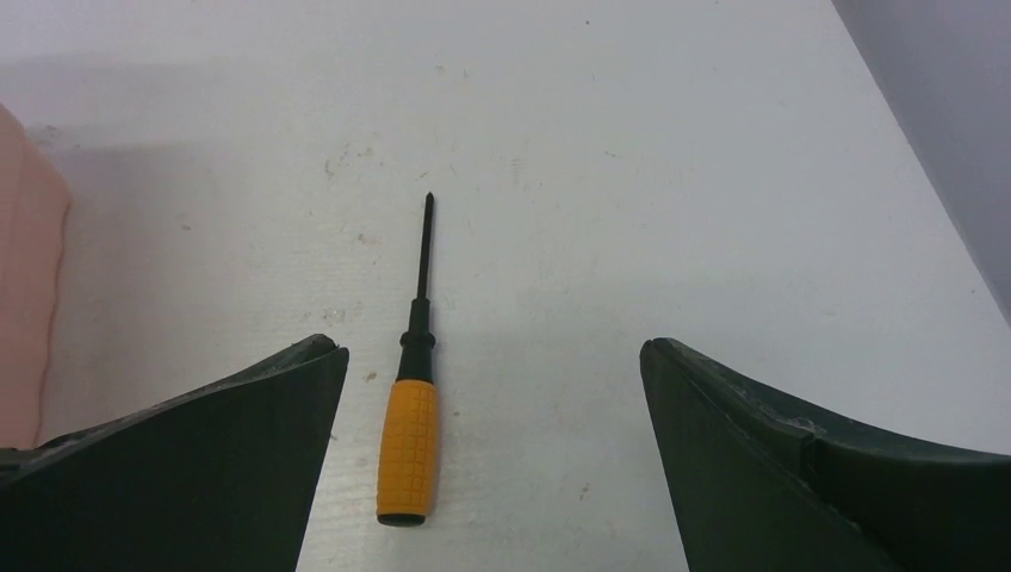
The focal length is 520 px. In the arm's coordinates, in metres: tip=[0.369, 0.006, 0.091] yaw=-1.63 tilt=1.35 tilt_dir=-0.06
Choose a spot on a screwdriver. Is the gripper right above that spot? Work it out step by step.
Screwdriver: pixel (411, 408)
Where the gripper would land: (491, 417)
Error right in the picture ≈ -0.032 m
Error up in the picture ≈ -0.001 m
Picture right, in the arm's axes = (cos(yaw), sin(yaw)) = (cos(-1.63), sin(-1.63)) = (-0.059, -0.998)
Picture up, in the arm's axes = (-sin(yaw), cos(yaw)) = (0.998, -0.059)
Move = error right * picture right + error up * picture up = -0.032 * (-0.059, -0.998) + (-0.001) * (0.998, -0.059) = (0.001, 0.032) m
New position = tip + move = (0.369, 0.006) + (0.001, 0.032) = (0.370, 0.038) m
Length of the move = sqrt(0.001^2 + 0.032^2) = 0.032 m
Lined up (within 0.02 m)? 0.032 >= 0.02, so no
